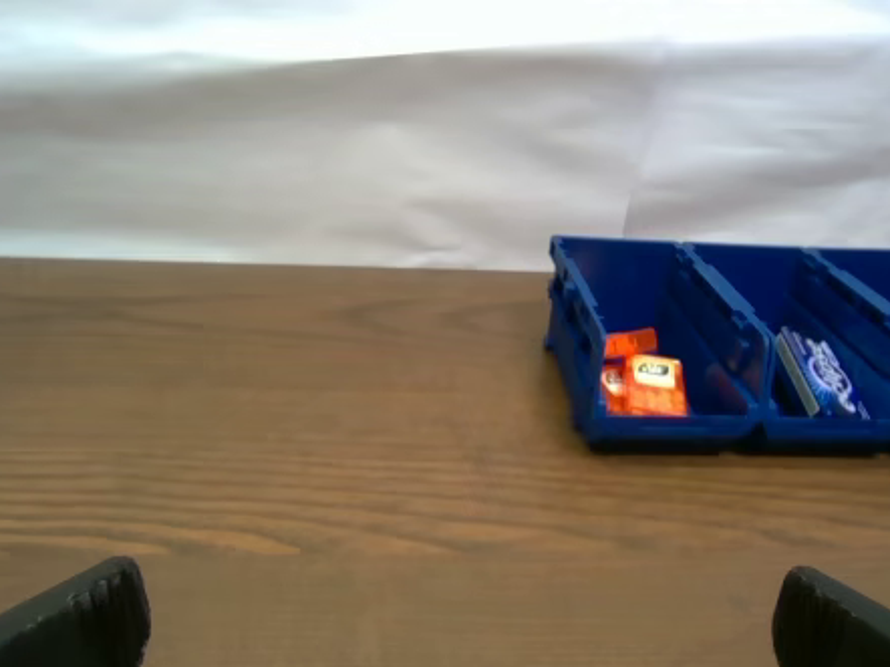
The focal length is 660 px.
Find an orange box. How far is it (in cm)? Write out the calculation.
Position in the image: (655, 375)
Edges: (627, 385), (683, 385)
Apparent size = 683 - 627 = 56 px
Physical size ~ 3.5 cm
Distance from the camera = focal length * physical size / apparent size = 660 * 3.5 / 56 = 41.2 cm
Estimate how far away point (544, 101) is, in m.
0.544
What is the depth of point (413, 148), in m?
0.561
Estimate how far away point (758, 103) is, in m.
0.551
